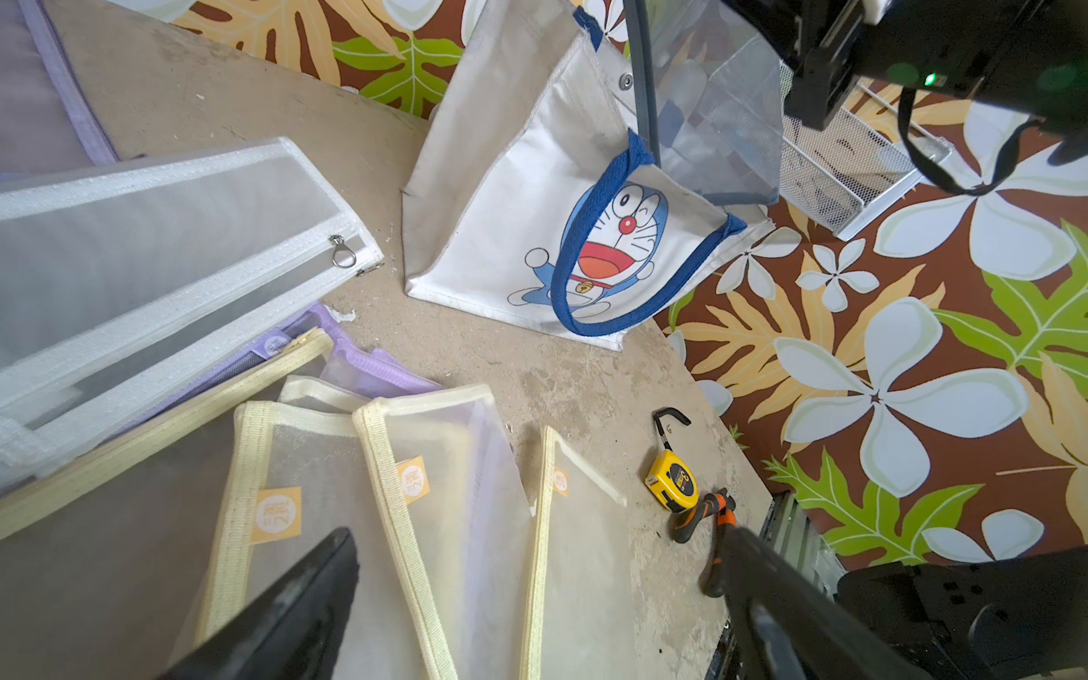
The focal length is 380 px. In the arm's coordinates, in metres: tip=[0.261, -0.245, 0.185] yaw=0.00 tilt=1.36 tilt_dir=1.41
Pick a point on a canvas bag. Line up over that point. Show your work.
Canvas bag: pixel (530, 140)
Spot straight below the gripper: (353, 655)
Error right in the picture: about -0.016 m (measured parallel to the ground, though from here the point appears right of the landing spot)
Error up in the picture: about 0.258 m
Picture right, in the arm's axes = (cos(yaw), sin(yaw)) = (cos(0.00), sin(0.00)) = (1.000, 0.000)
Picture up, in the arm's axes = (-sin(yaw), cos(yaw)) = (0.000, 1.000)
Move = error right * picture right + error up * picture up = -0.016 * (1.000, 0.000) + 0.258 * (0.000, 1.000) = (-0.016, 0.258) m
New position = tip + move = (0.261, -0.245) + (-0.016, 0.258) = (0.245, 0.013) m
Distance to move = sqrt((-0.016)^2 + 0.258^2) = 0.258 m
Lined up before the move (within 0.02 m)? 0.258 >= 0.02, so no
